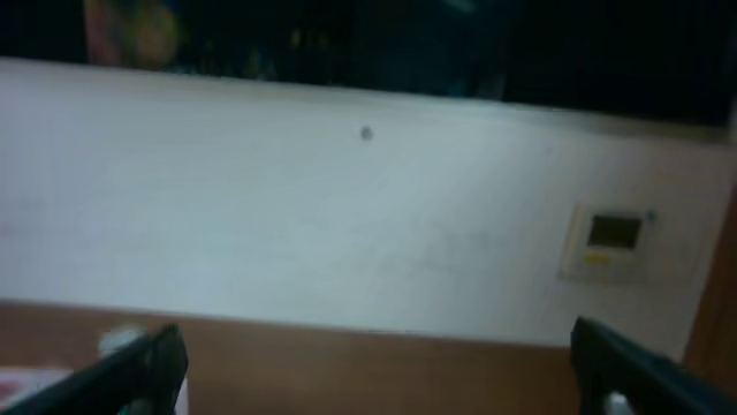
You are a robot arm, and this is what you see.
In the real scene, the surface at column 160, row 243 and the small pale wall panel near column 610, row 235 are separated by 0.727 m, point to point.
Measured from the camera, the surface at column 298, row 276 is 0.621 m away.
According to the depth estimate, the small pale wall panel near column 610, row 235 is 0.594 m from the camera.
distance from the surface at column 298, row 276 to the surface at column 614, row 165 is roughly 0.528 m
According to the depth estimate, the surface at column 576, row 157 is 0.570 m from the camera.
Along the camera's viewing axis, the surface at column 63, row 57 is 0.540 m out.
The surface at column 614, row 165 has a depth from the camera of 0.572 m.
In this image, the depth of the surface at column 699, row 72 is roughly 0.545 m.
